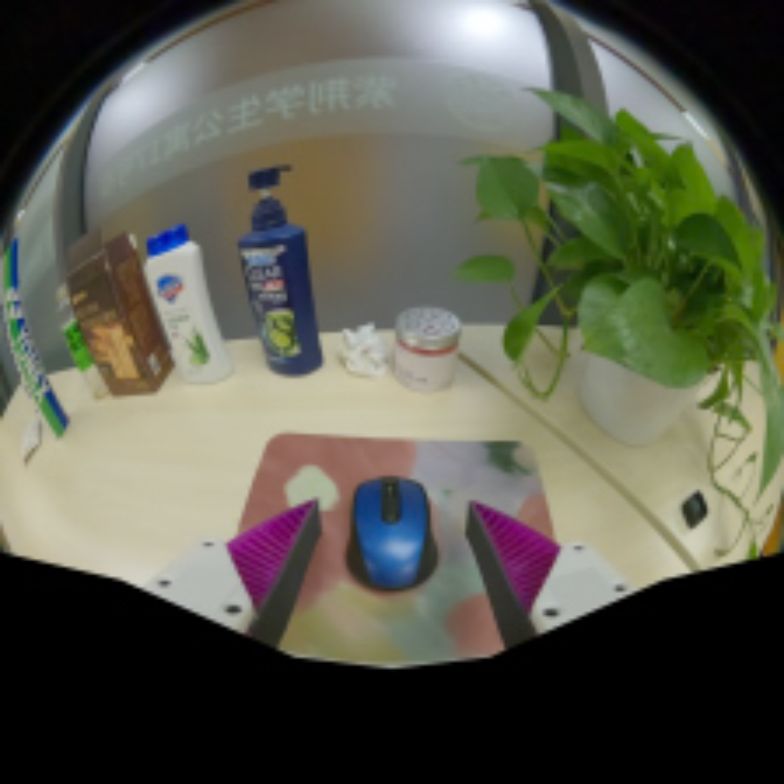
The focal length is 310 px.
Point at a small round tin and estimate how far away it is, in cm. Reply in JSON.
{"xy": [425, 348], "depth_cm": 30.2}
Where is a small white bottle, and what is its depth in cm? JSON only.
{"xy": [176, 264], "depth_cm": 24.1}
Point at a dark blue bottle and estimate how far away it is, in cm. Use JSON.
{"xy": [274, 271], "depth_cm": 26.6}
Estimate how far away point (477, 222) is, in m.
0.42
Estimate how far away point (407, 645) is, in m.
0.15
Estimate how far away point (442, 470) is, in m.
0.26
